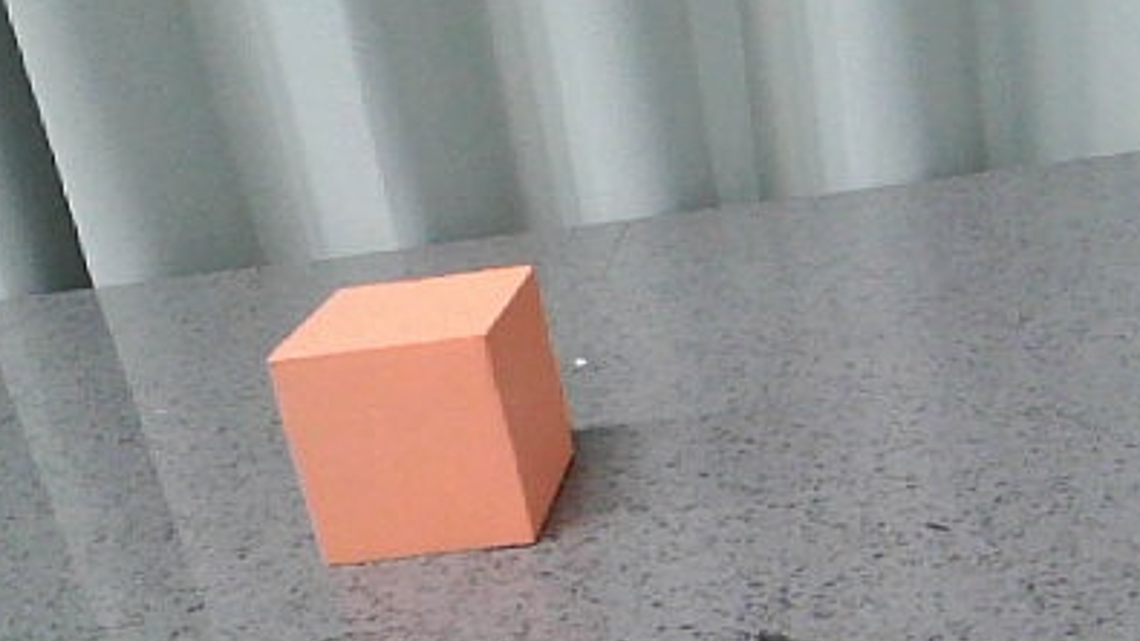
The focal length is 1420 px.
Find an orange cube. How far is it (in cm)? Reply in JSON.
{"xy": [419, 397], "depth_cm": 37.8}
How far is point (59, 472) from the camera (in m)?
0.495
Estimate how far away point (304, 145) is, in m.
0.697
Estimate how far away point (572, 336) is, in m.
0.553
